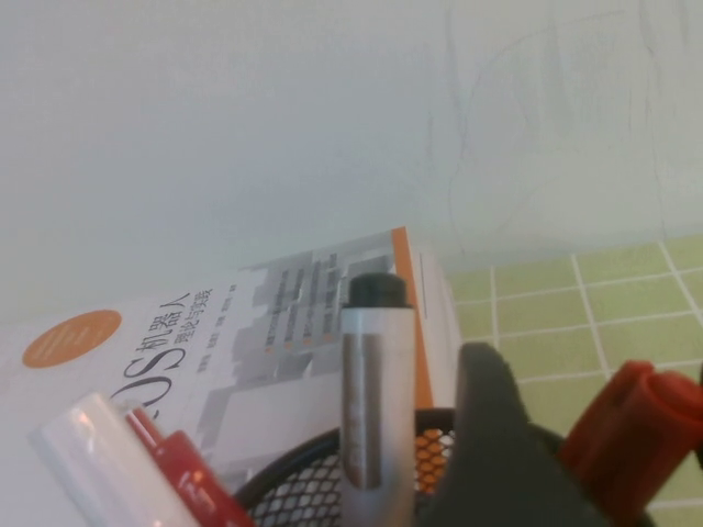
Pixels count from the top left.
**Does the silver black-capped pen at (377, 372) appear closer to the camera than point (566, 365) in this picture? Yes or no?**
yes

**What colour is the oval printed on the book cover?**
The oval on the book cover is orange.

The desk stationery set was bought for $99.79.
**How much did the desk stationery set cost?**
It cost $99.79.

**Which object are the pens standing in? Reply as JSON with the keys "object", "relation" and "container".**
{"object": "pens", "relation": "in", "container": "mesh holder"}

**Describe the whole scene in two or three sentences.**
Several pens stand in a black mesh holder in the foreground, some of them blurry. Behind them is a book with a mostly white cover and Chinese text. The background has a plain pale surface above and a green area with a grid of white lines to the right.

